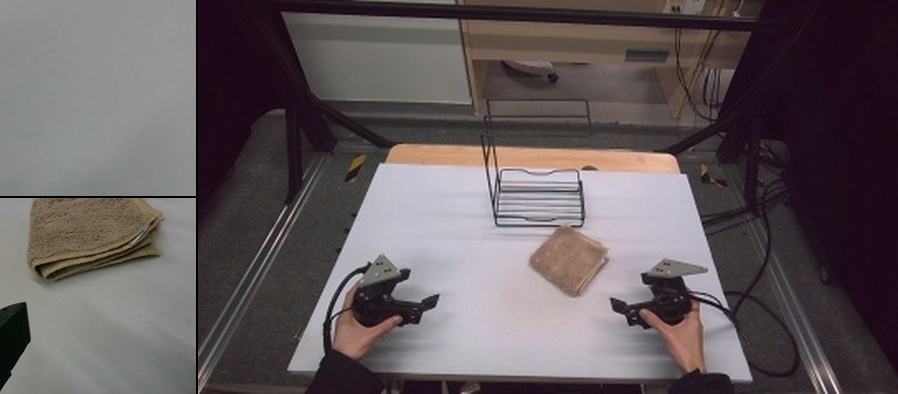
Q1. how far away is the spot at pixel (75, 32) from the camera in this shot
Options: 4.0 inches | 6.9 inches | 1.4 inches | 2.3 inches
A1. 6.9 inches

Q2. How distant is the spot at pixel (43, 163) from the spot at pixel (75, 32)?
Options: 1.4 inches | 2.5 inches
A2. 2.5 inches

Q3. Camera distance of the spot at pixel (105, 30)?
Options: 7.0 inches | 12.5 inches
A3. 7.0 inches

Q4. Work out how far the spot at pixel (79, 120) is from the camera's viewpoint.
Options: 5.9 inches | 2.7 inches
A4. 5.9 inches

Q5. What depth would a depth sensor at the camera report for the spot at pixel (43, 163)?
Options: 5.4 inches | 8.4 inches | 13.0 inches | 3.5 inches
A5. 5.4 inches

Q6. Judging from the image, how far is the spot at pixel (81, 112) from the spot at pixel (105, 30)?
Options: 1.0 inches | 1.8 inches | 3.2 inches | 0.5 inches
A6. 1.8 inches

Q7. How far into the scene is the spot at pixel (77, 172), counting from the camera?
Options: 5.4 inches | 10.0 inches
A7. 5.4 inches

